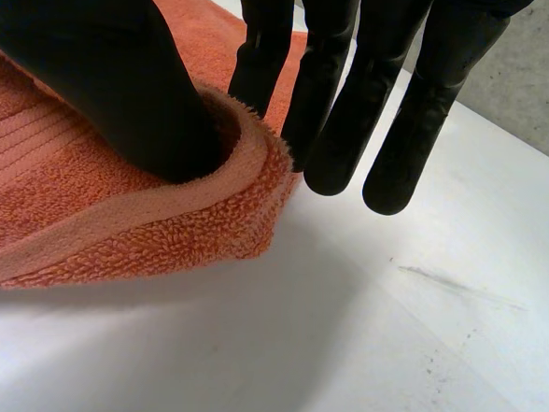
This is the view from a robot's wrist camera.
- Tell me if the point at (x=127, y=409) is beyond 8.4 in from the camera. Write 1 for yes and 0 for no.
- 0
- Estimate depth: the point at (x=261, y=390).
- Around 0.116 m.
